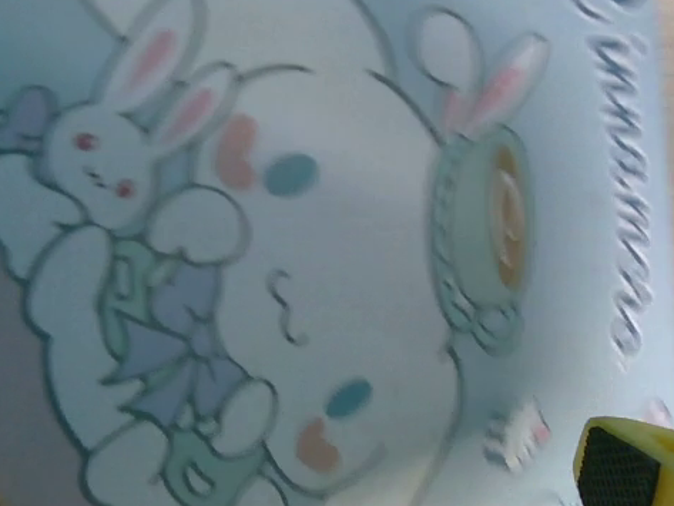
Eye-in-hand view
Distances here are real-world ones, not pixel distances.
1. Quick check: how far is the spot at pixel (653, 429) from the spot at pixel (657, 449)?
The distance is about 6 mm.
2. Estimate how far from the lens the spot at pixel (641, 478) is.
Maybe 81 mm.
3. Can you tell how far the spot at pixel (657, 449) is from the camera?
80 mm or so.
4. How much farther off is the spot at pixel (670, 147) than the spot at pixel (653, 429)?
by 168 mm
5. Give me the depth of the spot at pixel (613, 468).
Roughly 87 mm from the viewpoint.
